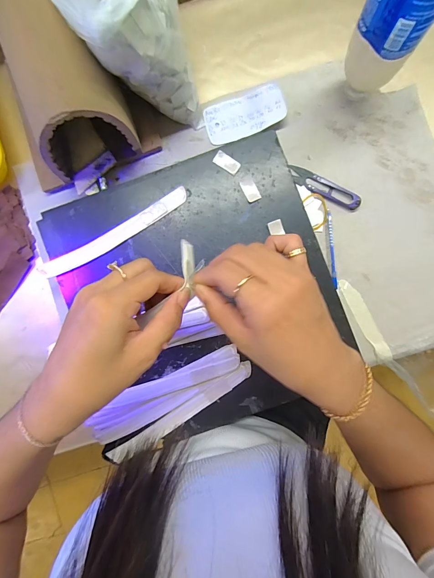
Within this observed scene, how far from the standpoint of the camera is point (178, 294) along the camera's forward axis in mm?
225

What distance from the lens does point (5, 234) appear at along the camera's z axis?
0.385m

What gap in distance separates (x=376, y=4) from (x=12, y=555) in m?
0.581

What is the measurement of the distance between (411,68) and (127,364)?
1.608ft

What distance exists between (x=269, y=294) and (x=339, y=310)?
189 millimetres

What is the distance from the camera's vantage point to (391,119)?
0.382 m

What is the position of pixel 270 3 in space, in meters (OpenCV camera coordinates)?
(0.070, -0.375, 0.389)

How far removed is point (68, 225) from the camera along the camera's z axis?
353mm

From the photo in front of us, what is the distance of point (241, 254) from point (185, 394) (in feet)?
0.684

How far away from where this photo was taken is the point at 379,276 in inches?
15.01

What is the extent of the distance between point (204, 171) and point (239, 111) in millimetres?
113

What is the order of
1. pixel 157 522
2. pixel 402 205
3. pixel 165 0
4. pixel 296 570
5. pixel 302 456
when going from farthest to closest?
pixel 402 205, pixel 165 0, pixel 302 456, pixel 157 522, pixel 296 570

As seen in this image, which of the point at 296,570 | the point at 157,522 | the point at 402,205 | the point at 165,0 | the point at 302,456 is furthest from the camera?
the point at 402,205

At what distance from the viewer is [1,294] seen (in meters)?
0.394

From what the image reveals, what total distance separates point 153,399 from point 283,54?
1.540ft

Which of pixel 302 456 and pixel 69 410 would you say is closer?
pixel 69 410

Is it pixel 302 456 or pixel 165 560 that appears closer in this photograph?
pixel 165 560

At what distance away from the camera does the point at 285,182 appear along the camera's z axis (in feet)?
1.123

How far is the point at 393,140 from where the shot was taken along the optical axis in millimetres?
383

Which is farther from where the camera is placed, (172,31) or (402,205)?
(402,205)

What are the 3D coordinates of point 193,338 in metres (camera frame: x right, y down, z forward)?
(-0.028, 0.058, 0.349)

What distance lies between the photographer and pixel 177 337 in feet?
1.135

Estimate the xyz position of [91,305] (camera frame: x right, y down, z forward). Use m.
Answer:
(-0.078, 0.010, 0.184)
